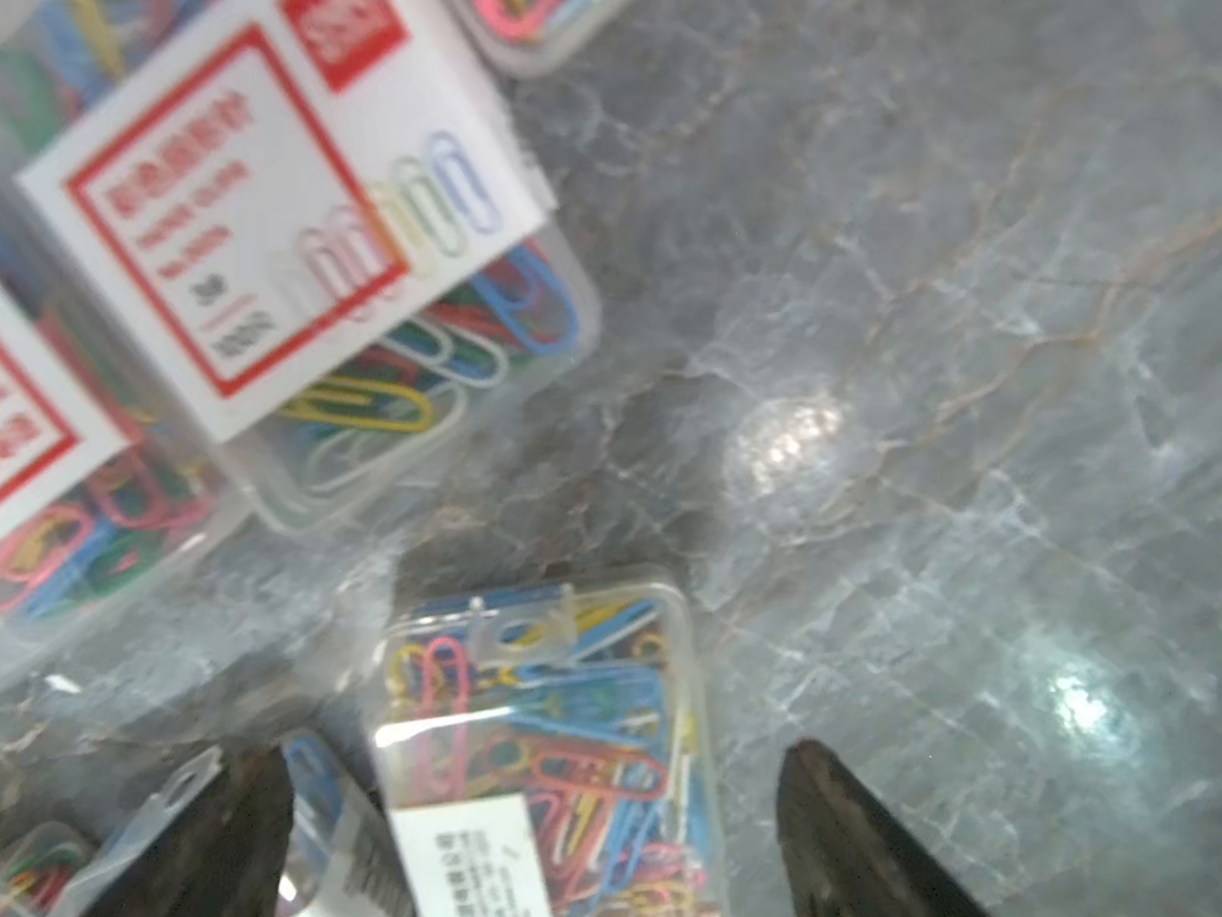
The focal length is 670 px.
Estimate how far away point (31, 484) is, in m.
0.09
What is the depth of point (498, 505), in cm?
11.3
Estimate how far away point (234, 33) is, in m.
0.07
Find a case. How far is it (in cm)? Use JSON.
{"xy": [544, 709], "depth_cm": 10.1}
